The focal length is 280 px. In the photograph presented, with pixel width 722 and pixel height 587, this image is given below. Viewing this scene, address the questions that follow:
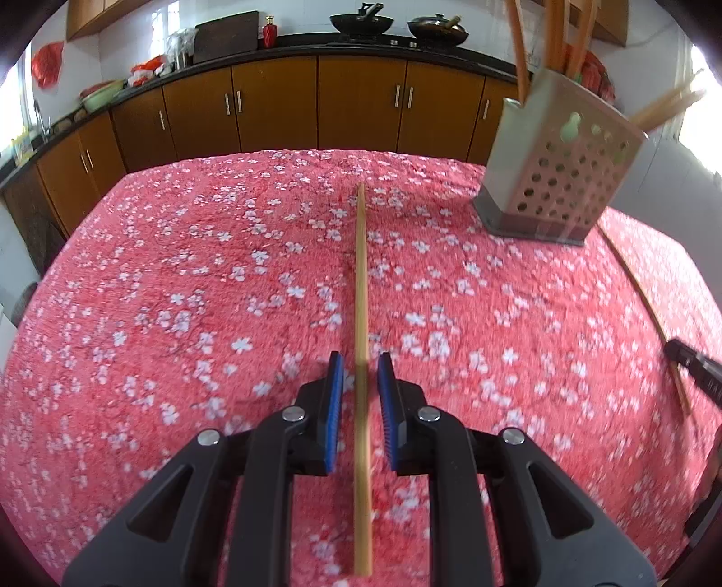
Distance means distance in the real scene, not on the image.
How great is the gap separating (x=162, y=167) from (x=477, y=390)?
420 mm

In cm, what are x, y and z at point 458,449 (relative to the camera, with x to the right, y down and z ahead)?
(2.6, 4.0, 6.1)

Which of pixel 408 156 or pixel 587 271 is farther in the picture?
pixel 408 156

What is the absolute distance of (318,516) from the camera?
8.7 centimetres

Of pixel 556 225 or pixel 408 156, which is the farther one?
pixel 408 156

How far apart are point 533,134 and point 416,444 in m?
0.195

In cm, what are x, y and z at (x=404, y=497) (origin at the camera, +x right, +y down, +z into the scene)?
(1.9, 8.6, 9.4)

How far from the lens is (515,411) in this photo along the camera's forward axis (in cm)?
11.9

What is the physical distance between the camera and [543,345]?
0.145 metres

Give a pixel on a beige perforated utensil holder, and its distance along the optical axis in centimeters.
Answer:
(560, 180), 16.3 centimeters

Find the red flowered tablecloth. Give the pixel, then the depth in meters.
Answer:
[180, 294], 0.152 meters

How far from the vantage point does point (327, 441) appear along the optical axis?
6.9 centimetres

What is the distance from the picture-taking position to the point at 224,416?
0.363 ft

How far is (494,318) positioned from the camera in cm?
15.7

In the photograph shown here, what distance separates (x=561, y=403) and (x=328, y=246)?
7.10 inches

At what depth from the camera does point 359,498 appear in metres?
0.093

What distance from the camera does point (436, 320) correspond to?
154 millimetres

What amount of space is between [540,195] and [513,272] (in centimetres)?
7.0

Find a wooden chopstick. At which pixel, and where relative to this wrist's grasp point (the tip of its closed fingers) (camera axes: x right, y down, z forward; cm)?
(361, 270), offset (0.1, -5.0, 4.2)

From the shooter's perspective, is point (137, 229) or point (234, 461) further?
point (137, 229)
